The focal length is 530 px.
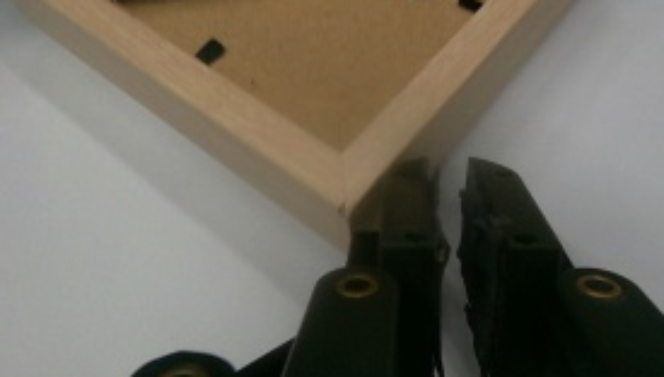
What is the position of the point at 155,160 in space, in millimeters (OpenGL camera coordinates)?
(-44, 7, -139)

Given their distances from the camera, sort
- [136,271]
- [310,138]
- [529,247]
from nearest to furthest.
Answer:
[529,247]
[310,138]
[136,271]

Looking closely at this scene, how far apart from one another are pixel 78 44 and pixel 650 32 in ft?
0.518

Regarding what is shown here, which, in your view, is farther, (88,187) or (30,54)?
(30,54)

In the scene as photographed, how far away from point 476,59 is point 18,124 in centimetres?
12.2

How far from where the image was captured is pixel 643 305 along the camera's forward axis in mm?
58

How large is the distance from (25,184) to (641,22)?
17.5 centimetres

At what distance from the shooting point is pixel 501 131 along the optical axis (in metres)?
0.133

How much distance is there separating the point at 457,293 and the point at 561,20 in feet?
0.315

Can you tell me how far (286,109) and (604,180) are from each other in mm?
79

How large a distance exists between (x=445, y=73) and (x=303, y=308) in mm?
58

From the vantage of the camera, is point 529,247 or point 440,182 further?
point 440,182

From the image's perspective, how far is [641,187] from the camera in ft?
0.394

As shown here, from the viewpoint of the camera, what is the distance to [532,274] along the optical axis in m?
0.066

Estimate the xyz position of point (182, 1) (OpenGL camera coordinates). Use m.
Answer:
(-0.035, 0.044, -0.127)

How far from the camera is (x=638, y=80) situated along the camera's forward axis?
136 mm

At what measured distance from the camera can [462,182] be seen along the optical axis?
0.123 meters

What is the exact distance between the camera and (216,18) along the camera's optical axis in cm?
12.3

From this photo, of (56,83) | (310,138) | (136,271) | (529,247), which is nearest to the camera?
(529,247)

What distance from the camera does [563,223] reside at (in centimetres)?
11.8

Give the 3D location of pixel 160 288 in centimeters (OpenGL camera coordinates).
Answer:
(-3.7, -2.2, -12.2)

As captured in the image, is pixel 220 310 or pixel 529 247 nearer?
pixel 529 247

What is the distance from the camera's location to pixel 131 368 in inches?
4.48
